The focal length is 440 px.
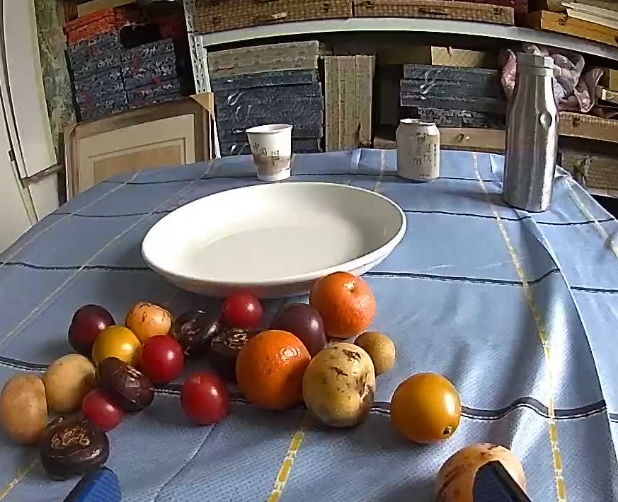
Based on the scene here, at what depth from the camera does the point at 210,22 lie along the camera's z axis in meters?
1.379

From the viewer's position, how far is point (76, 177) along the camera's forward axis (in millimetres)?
1573

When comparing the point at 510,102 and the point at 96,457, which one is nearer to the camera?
the point at 96,457

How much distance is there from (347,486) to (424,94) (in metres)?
1.417

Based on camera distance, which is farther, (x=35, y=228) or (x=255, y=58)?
(x=255, y=58)

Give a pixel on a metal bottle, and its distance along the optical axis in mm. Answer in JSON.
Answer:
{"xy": [529, 134], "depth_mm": 499}

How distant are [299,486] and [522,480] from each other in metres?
0.109

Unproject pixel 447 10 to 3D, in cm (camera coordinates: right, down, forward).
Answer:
(44.5, -81.8, 123.8)

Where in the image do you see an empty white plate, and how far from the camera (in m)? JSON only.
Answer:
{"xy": [275, 234], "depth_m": 0.470}

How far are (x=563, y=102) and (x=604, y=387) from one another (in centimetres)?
130.9

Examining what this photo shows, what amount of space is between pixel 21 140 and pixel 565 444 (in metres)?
1.820

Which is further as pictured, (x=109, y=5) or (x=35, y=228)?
(x=109, y=5)

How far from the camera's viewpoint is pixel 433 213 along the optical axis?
51.9 centimetres

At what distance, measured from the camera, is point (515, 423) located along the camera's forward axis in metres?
0.211

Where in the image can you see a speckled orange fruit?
(465, 488)

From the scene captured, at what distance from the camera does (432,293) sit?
0.357 meters

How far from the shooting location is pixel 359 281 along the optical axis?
0.308m

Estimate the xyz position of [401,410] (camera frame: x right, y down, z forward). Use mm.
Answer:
(48, 81, 212)

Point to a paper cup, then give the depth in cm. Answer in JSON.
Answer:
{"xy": [270, 150], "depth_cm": 66.9}

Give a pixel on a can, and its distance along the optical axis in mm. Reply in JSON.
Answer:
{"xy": [418, 150], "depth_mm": 619}

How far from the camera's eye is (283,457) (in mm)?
209

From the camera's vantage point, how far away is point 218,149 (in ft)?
5.208
